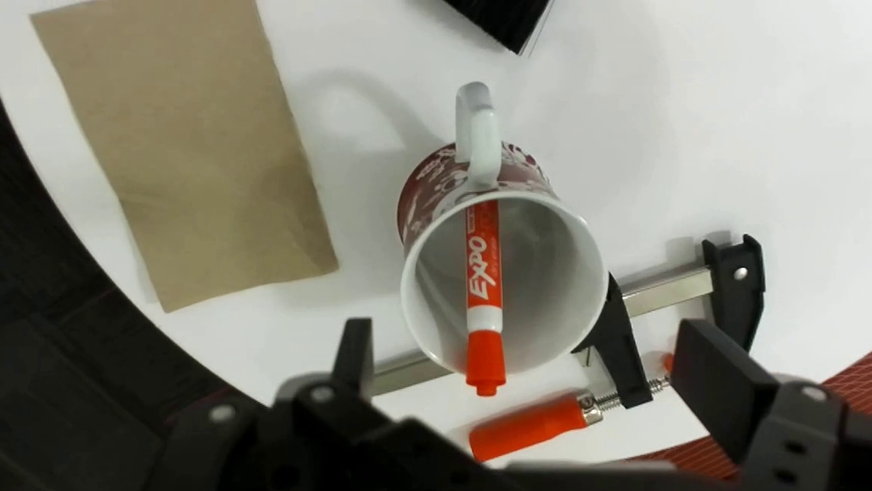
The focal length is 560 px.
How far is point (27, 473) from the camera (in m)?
1.406
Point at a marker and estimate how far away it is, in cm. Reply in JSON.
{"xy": [484, 292], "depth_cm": 26.0}
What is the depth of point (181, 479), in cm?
9.0
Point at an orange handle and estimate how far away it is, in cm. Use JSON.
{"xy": [535, 424], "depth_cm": 38.4}
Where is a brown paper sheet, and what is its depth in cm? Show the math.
Position in the image: (162, 62)
Edge pixels: (103, 169), (288, 108)
Apparent size = √((288 - 103)² + (169 - 108)²) = 195 px
Real size ≈ 10.6 cm
Depth = focal length × real size / apparent size = 560 × 10.6 / 195 = 30.4 cm
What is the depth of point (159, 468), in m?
0.093
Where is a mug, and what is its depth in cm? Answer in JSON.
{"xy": [481, 170], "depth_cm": 22.8}
